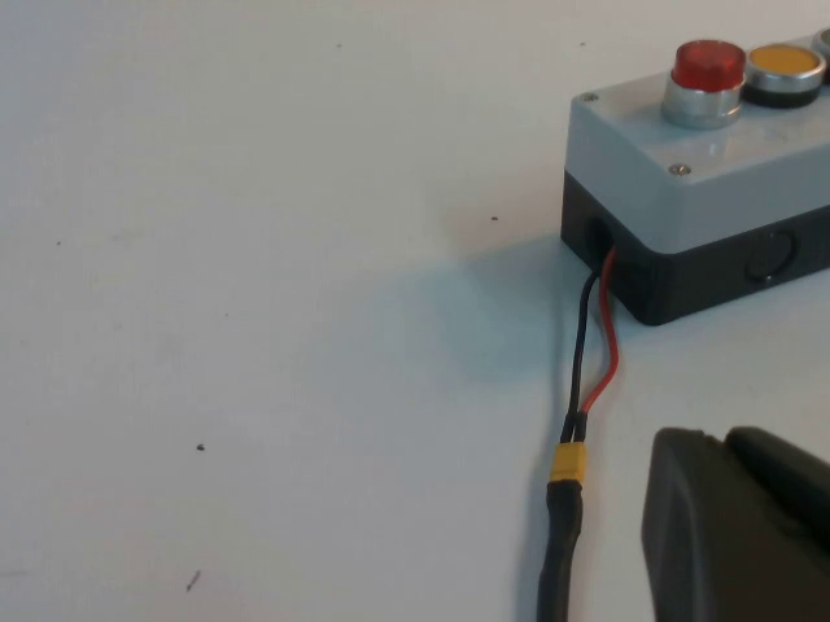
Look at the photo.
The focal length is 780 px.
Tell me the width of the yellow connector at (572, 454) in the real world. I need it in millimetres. 10 millimetres
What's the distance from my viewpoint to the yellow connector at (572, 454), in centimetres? 25.7 centimetres
